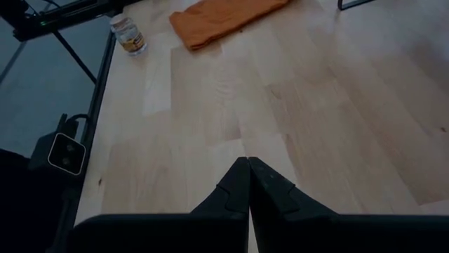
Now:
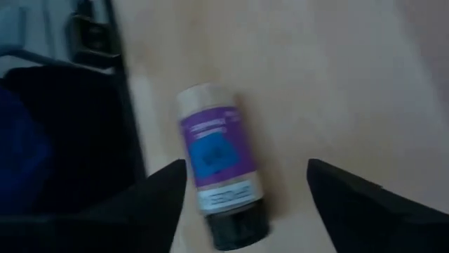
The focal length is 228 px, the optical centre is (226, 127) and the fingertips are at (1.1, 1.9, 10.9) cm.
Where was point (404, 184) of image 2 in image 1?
out of view
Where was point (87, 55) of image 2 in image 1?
[49, 169]
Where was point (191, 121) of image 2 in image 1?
out of view
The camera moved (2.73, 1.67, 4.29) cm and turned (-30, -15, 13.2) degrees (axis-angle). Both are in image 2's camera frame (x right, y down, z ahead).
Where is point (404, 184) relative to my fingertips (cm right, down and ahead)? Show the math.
Match in image 1: out of view, so can't triangulate
Depth by eye ~ 13.5 cm
Right of the camera ~ 10.7 cm
Down from the camera ~ 3.4 cm
Offset = (right, down, depth) - fingertips = (10.7, 3.4, 13.5) - (1.1, 1.9, 10.9) = (9.6, 1.5, 2.6) cm
Is that point where the fingertips would close? no
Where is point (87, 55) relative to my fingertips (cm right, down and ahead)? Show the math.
Match in image 1: (49, 169)
Lens distortion: small
Without the rotation = (49, 169) rotated by (30, 15, -13.2) degrees = (129, 78)
Disparity in x = 129 - 87 = 42 px
Pixels from centre = 129 - 226 = -97 px
Depth = (focal length * move right - pixels from centre * move ahead) / disparity = (228 * 2.73 - (-97) * 4.29) / 42 = (622.44 - (-416.13)) / 42 = 1038.57 / 42 = 24.7 cm
Right of the camera ~ -15.2 cm
Down from the camera ~ -7.9 cm
Offset = (right, down, depth) - fingertips = (-15.2, -7.9, 24.7) - (1.1, 1.9, 10.9) = (-16.3, -9.8, 13.8) cm
Is that point where the fingertips would close? no
